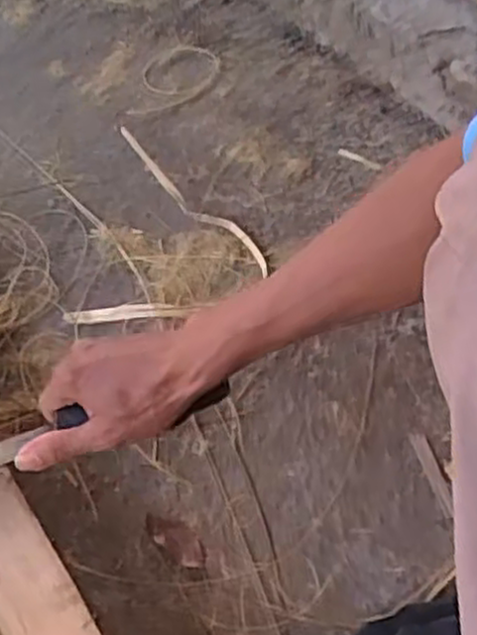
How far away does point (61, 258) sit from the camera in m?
0.79

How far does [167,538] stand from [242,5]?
744 millimetres

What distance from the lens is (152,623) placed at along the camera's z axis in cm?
58.0

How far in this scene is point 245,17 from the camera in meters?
1.05

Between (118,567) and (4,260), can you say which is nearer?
(118,567)

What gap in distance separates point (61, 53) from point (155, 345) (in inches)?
24.41

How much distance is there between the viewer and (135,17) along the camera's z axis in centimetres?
104.3

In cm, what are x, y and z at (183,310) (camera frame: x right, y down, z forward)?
(-5.1, -0.7, 72.4)

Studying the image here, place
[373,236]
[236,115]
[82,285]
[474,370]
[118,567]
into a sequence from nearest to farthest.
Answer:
1. [474,370]
2. [373,236]
3. [118,567]
4. [82,285]
5. [236,115]

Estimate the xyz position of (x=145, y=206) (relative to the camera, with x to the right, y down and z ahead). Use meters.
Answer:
(-0.101, -0.121, 0.834)

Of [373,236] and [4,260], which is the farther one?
[4,260]

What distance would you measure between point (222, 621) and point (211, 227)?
0.39 meters

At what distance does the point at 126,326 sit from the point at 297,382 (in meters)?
0.16

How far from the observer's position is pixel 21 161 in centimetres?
87.0

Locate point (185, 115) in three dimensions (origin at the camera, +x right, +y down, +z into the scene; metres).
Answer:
(-0.064, -0.243, 0.922)

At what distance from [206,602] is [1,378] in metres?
0.27

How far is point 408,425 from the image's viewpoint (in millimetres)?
674

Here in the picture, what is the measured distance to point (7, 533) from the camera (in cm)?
52.5

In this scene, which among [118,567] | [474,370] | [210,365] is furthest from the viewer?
[118,567]

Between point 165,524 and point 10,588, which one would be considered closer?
point 10,588

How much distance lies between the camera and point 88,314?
2.413 ft

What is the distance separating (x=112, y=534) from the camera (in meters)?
0.62

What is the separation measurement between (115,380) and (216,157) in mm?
424
